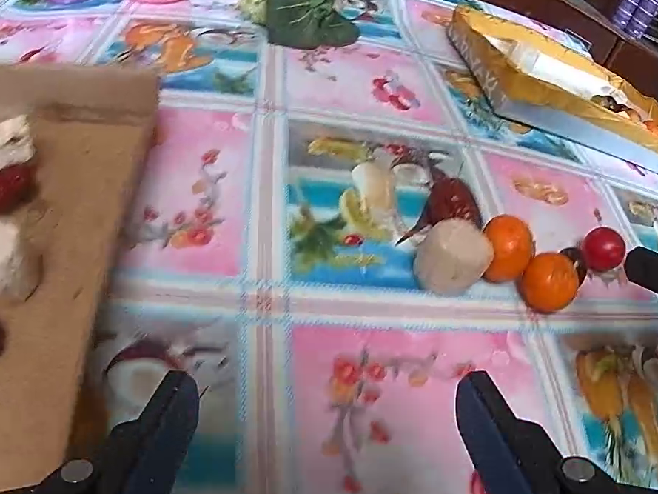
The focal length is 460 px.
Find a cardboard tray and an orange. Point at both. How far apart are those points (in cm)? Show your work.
Cardboard tray: pixel (521, 97), depth ≈ 34.9 cm
Orange: pixel (508, 234), depth ≈ 22.4 cm
Gap in the image plane ≈ 14.4 cm
Depth gap = 34.9 − 22.4 = 12.5 cm
Total distance = √(gap in the image plane² + depth gap²) = √(14.4² + 12.5²) = 19.1 cm
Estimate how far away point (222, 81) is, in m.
0.303
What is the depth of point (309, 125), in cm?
28.9
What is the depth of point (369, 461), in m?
0.164
